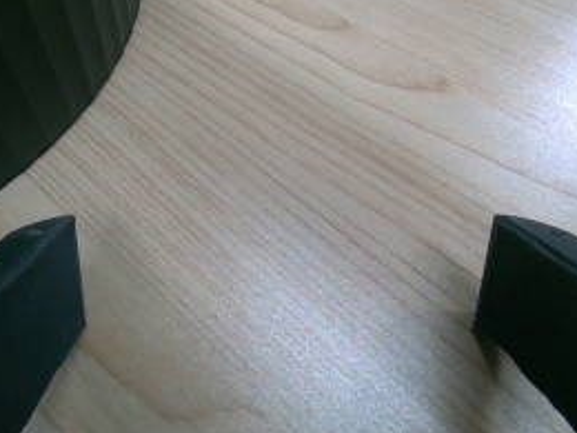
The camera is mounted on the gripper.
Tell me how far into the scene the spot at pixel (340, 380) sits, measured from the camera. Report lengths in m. Its depth is about 0.096 metres.
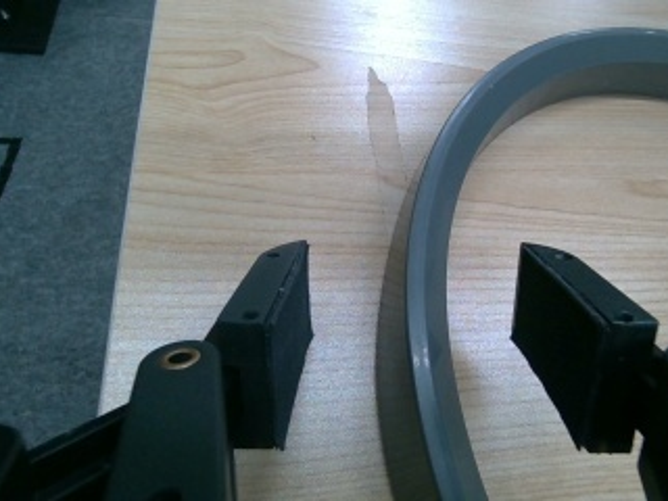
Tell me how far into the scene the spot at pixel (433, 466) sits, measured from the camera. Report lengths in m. Its depth is about 0.079 metres.
